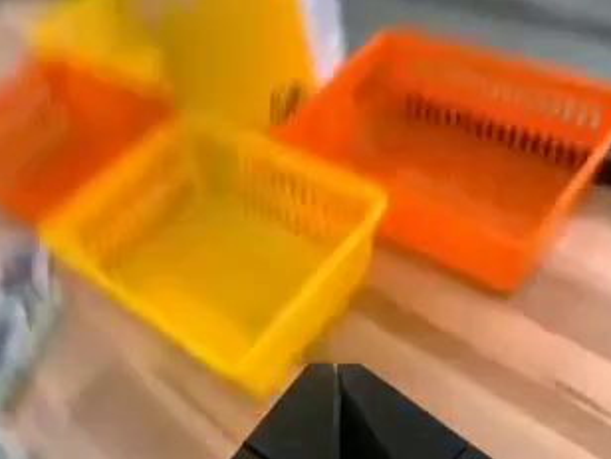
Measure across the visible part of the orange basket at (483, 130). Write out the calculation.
Physical size ≈ 11.4 cm
Edges: (383, 233), (503, 54)
Size in the image = √((503 - 383)² + (233 - 54)²) = 216 px
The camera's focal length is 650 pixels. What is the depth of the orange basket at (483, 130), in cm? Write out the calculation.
Depth = focal length × physical size / size in the image = 650 × 11.4 / 216 = 34.3 cm
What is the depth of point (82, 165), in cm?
44.4
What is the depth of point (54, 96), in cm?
46.8
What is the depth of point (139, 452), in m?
0.31
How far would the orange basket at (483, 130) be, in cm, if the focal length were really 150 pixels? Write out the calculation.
Depth = focal length × physical size / size in the image = 150 × 11.4 / 216 = 7.9 cm
